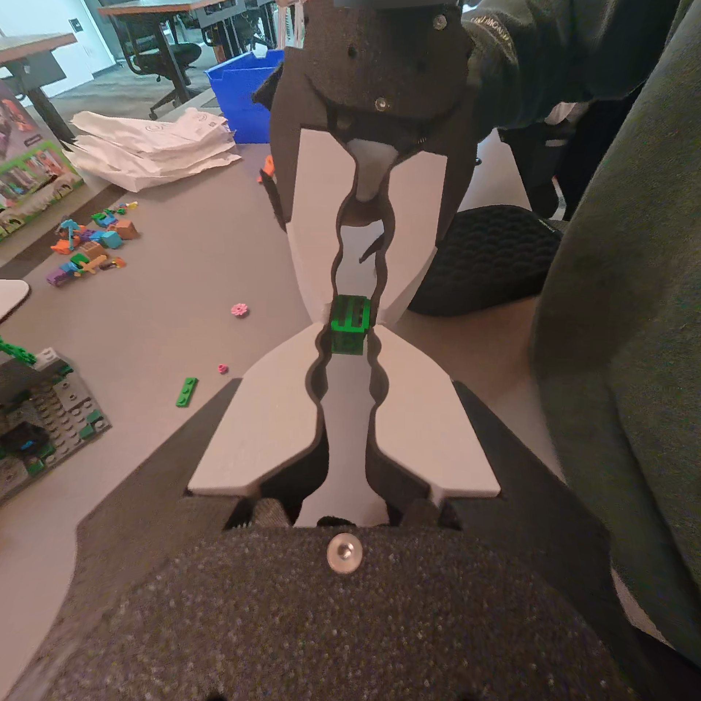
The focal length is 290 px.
<question>Compared to point 290,583, how much farther from the lens is point 429,128?</question>
<answer>0.090 meters</answer>
<question>How far is point 692,108 from point 397,385?</question>
<answer>0.171 meters</answer>
<question>Which of these two is further from the camera: point 7,276, point 31,455?</question>
<answer>point 7,276</answer>
